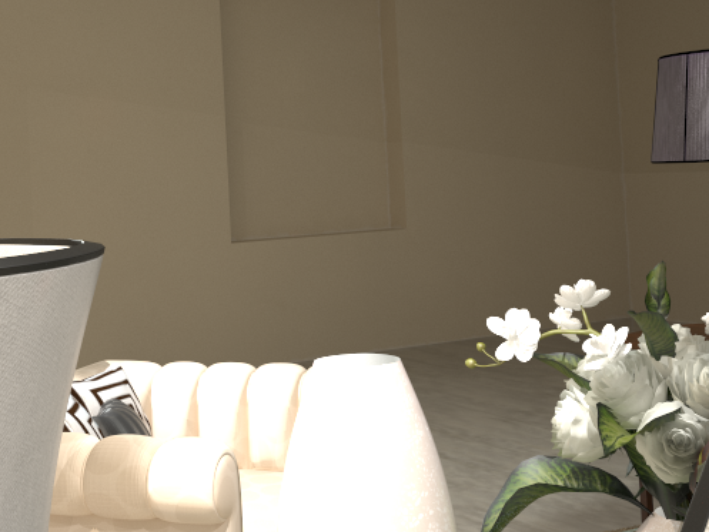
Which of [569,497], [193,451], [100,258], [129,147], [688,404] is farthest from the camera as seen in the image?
[129,147]

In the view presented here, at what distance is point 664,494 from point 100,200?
4272 mm

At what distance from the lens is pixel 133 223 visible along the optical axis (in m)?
5.79

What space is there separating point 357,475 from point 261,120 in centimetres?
471

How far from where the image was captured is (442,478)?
1797 millimetres

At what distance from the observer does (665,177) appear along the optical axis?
7.19 metres

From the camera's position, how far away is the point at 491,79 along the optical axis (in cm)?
691

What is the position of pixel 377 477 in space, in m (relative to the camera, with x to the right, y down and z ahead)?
(0.03, 0.28, 1.72)

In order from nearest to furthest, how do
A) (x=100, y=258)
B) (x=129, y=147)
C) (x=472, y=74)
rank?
(x=100, y=258), (x=129, y=147), (x=472, y=74)

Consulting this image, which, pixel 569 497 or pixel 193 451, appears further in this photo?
pixel 569 497

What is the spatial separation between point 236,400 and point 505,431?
6.84 feet

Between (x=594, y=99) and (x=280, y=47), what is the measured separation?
2.00 metres

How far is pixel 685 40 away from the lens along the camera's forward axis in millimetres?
6965

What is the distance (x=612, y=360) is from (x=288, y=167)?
4736mm

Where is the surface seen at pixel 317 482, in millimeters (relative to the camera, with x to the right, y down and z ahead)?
(-52, 288, 1737)

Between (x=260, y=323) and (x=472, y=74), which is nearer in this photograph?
(x=260, y=323)

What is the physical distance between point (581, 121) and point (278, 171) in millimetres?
1924

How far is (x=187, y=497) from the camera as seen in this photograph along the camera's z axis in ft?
6.42

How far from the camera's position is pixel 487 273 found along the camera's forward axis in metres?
6.93

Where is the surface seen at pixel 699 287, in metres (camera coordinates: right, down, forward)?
(1.85, 0.10, 7.08)

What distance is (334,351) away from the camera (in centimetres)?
642

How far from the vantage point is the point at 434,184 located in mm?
6719
